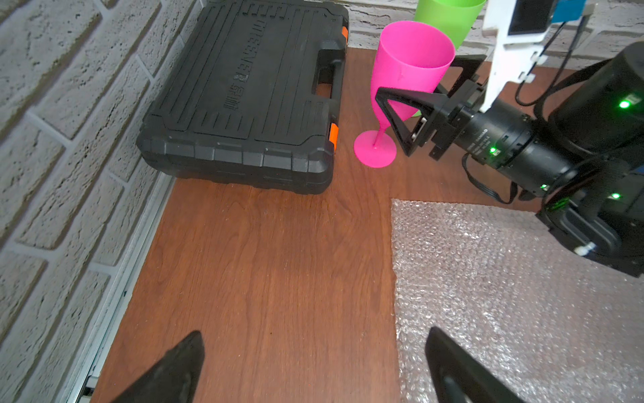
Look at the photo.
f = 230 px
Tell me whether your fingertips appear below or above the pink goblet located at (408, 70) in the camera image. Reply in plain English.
The fingertips appear below the pink goblet located at (408, 70) in the camera image.
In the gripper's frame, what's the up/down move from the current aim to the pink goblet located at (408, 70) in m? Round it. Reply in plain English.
That's 0.10 m up, gripper frame.
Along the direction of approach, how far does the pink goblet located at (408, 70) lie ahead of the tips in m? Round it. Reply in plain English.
0.22 m more.
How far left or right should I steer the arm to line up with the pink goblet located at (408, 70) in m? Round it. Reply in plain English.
0.10 m right, approximately.
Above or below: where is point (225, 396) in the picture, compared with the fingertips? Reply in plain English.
Point (225, 396) appears below the fingertips in the picture.
